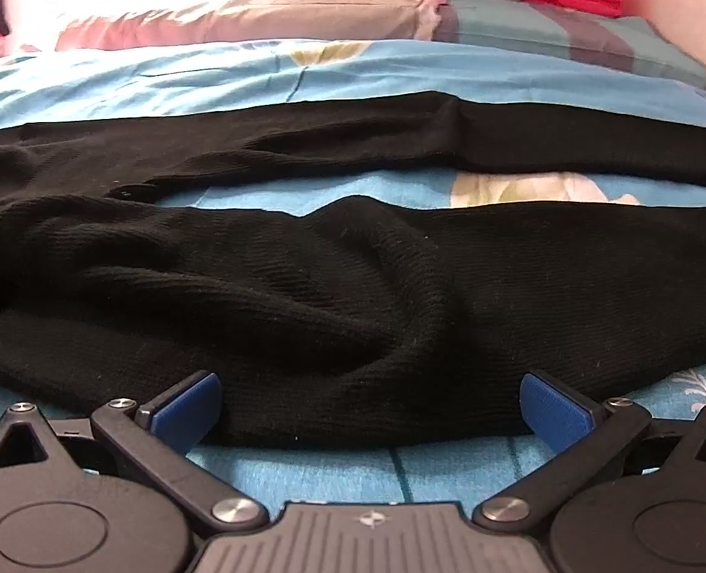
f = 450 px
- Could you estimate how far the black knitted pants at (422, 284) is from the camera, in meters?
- 0.169 meters
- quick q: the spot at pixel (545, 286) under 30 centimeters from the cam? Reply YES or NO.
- YES
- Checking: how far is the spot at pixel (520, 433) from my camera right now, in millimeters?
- 142 millimeters
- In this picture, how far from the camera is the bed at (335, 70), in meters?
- 0.422 meters
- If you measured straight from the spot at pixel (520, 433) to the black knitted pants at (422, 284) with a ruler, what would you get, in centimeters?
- 6.4 centimeters
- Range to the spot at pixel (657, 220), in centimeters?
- 20.1 centimeters
